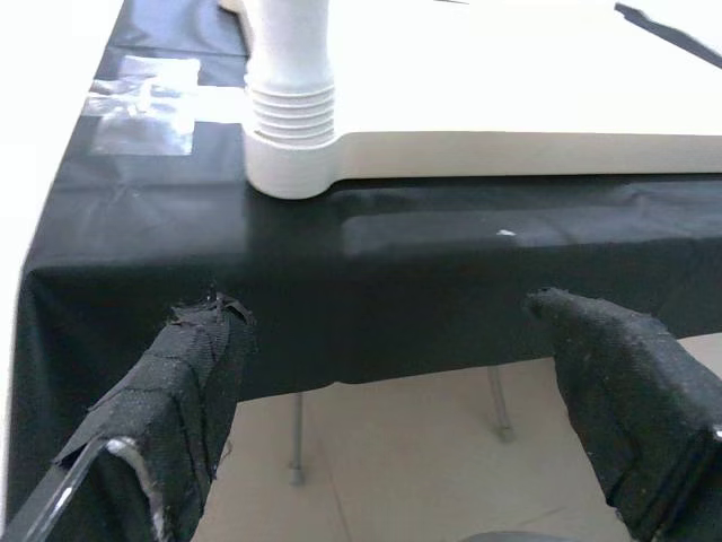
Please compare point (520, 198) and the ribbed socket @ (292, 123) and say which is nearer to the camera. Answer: It looks like the ribbed socket @ (292, 123) is nearer.
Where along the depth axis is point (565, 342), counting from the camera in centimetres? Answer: It's 9.1 cm away.
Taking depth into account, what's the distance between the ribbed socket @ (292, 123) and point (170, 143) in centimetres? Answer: About 10.9 cm apart.
